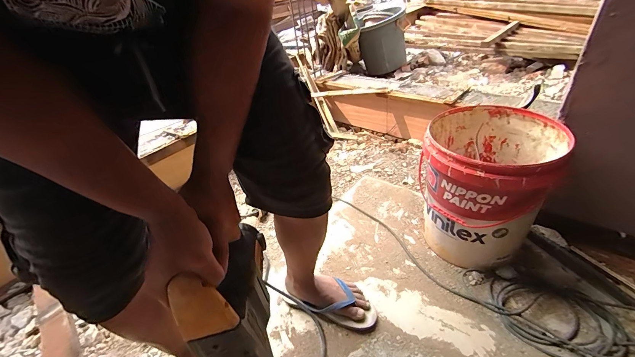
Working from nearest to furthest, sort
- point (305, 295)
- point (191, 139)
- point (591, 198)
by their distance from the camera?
point (305, 295), point (591, 198), point (191, 139)

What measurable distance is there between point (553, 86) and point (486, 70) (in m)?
0.482

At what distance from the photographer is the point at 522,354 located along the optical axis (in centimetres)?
65.7

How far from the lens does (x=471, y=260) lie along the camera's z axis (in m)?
0.815

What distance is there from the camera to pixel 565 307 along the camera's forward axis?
2.392 ft

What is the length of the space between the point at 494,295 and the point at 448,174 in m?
0.375

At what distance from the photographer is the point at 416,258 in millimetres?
889

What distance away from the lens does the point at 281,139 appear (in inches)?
17.48

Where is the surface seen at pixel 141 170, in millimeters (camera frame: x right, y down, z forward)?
(-196, -9, 324)

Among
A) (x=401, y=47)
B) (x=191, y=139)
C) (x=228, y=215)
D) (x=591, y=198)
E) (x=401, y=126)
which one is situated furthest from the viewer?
(x=401, y=47)

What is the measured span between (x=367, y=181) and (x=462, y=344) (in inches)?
26.82

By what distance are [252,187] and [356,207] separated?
0.683 m

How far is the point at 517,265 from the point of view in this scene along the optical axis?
0.830 m

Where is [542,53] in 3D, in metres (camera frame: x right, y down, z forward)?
(1.312, -0.727, 1.686)

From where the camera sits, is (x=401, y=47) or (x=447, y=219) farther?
(x=401, y=47)

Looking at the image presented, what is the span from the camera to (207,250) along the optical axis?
31.7 cm

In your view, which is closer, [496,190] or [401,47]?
[496,190]

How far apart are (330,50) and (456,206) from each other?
1.632 m

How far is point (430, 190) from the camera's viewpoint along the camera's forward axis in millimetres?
798

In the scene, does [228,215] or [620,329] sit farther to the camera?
[620,329]

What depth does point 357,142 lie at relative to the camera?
158.2cm

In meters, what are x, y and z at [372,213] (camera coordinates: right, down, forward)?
(0.203, 0.129, 1.073)

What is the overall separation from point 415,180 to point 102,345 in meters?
1.202
